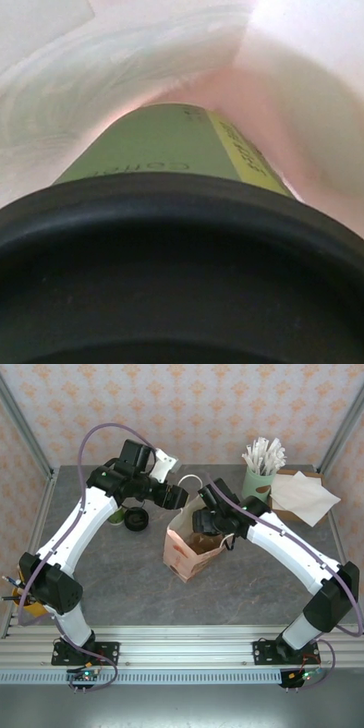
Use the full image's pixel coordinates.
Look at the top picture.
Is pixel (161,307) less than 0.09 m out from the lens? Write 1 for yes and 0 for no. 1
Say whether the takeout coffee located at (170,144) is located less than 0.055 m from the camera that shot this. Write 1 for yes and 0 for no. 0
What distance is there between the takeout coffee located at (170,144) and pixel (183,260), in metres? roughly 0.040 m
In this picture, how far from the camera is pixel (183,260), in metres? roughly 0.056 m
